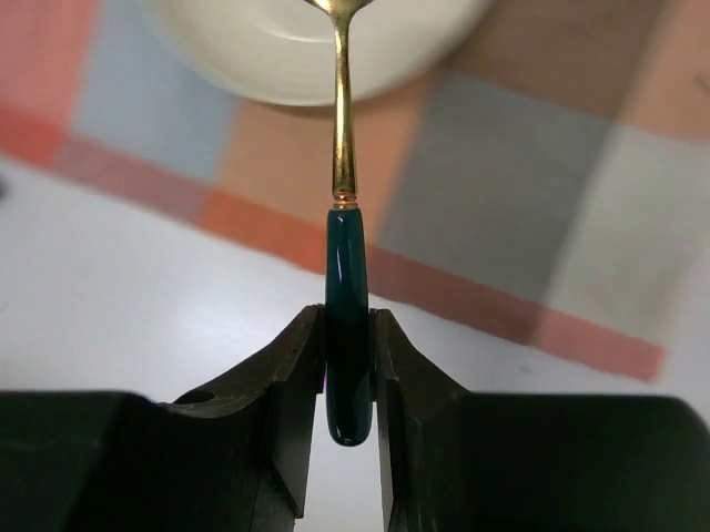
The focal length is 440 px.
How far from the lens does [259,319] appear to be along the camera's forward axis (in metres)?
0.269

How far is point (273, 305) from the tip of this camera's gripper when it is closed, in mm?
128

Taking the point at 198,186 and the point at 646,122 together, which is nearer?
the point at 646,122

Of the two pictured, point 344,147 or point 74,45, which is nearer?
point 344,147

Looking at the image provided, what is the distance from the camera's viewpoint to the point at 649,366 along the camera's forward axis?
23.3 cm

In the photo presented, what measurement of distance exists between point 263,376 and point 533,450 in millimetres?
66

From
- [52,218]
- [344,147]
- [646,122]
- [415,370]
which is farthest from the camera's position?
[52,218]

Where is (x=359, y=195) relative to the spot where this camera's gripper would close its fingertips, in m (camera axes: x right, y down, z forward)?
(0.003, -0.057, 0.097)

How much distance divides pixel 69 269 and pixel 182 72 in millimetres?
150

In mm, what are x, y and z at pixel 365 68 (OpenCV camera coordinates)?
(0, -100, 224)

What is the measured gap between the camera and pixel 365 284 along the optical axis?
5.47 inches

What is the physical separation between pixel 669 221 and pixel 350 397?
19.4 centimetres

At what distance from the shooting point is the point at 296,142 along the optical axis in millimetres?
247

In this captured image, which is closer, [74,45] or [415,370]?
[415,370]

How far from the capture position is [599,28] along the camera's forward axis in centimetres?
21.7

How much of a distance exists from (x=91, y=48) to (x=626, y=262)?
0.330m

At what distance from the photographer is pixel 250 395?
3.02 inches

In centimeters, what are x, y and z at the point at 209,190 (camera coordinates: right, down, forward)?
(-9.2, -4.3, 25.7)

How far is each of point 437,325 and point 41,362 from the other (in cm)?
27.3

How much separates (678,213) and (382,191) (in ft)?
0.506

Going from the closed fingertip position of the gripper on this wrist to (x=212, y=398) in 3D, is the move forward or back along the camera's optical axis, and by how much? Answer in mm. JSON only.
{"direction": "back", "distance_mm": 75}

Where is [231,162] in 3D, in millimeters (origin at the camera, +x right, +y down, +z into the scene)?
(-78, -59, 254)

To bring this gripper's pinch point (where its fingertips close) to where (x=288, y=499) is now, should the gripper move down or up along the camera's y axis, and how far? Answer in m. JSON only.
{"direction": "down", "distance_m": 0.032}

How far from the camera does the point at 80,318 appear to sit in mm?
289

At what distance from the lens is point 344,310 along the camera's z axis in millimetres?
135

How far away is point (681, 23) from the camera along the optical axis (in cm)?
21.1

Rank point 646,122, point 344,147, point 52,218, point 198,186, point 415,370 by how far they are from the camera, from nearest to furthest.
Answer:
1. point 415,370
2. point 344,147
3. point 646,122
4. point 198,186
5. point 52,218
